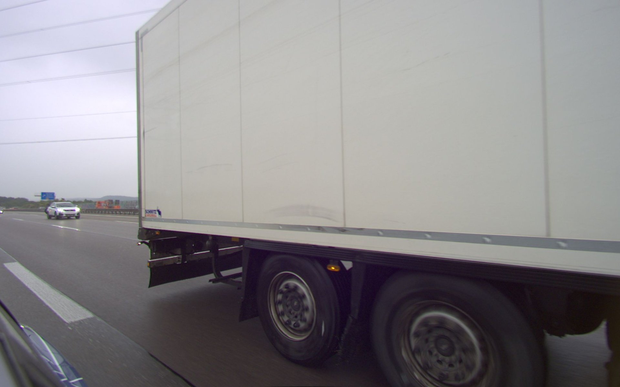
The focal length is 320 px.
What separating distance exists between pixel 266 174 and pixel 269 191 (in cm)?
14

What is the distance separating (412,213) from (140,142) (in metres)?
4.11

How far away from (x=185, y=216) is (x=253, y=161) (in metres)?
1.37

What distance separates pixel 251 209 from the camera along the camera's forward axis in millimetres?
3059

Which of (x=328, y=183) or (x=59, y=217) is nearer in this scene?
(x=328, y=183)

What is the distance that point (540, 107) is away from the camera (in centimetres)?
161

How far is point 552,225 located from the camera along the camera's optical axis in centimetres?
155

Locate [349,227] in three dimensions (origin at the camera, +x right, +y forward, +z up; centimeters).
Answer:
(32, 233, -25)

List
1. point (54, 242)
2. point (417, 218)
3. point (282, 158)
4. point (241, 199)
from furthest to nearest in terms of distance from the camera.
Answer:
point (54, 242) > point (241, 199) > point (282, 158) > point (417, 218)

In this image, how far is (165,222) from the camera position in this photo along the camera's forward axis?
4.00m

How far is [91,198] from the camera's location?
5.80m

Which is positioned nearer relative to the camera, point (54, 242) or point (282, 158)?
point (282, 158)

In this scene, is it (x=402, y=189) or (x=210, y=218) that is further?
(x=210, y=218)

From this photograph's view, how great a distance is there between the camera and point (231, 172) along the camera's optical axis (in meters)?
3.27

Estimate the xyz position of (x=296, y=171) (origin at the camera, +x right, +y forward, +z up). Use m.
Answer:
(-0.07, 2.72, 0.17)

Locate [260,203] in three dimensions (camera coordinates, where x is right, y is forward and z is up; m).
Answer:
(-0.41, 2.97, -0.09)

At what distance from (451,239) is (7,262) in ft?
37.4

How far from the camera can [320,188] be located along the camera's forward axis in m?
2.50

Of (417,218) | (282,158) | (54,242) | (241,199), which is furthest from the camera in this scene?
(54,242)

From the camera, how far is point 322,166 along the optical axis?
247 cm

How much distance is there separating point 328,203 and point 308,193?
22 cm

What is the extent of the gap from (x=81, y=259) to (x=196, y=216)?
7.38 meters

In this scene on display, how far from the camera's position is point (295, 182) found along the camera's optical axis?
2.64 metres
